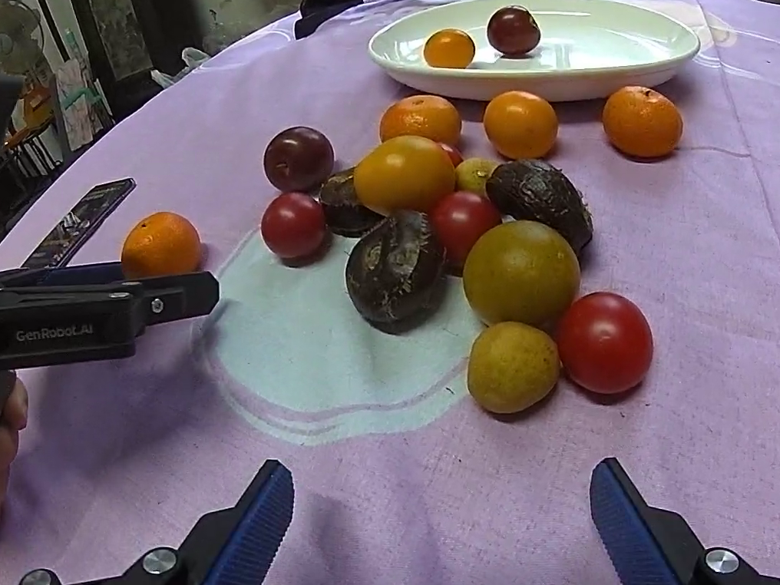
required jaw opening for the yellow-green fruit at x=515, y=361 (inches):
1.1
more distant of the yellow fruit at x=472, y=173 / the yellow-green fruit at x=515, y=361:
yellow fruit
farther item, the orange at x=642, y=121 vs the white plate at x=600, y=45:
white plate
